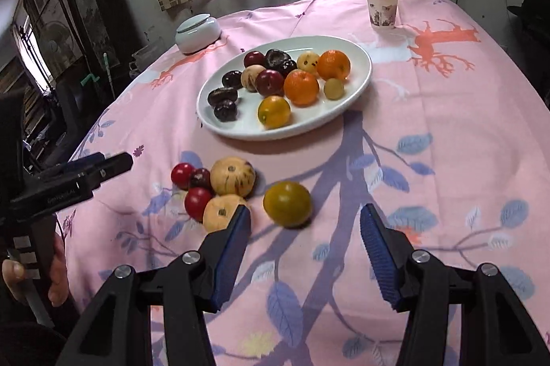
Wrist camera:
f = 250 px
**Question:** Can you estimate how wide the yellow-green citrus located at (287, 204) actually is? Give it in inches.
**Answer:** around 1.6 in

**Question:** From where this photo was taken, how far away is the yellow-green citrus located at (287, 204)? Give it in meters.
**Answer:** around 0.191 m

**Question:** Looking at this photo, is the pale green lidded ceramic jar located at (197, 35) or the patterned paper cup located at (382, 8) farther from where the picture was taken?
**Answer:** the pale green lidded ceramic jar

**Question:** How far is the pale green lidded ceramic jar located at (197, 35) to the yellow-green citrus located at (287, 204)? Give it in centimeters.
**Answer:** around 59.2 cm

